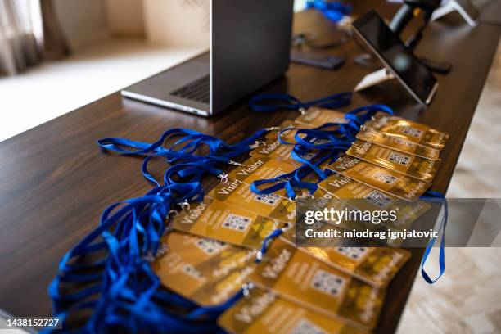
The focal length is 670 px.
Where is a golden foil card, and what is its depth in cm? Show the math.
Position in the image: (318, 286)
Opposite edges: (261, 261), (379, 312)
Size in the image = √((379 − 261)² + (312 − 261)²) = 129 px
Real size ≈ 13.7 cm
Distance from the camera = focal length × real size / size in the image = 670 × 13.7 / 129 = 71.2 cm
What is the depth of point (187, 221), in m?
0.788
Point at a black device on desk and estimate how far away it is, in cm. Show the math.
Position in the image: (396, 56)
Opposite edges: (361, 16), (432, 97)
Size in the image = √((432 − 361)² + (97 − 16)²) = 108 px
Real size ≈ 18.4 cm
Distance from the camera = focal length × real size / size in the image = 670 × 18.4 / 108 = 114.1 cm
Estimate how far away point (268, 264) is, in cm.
73.5
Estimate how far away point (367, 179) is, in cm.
87.9
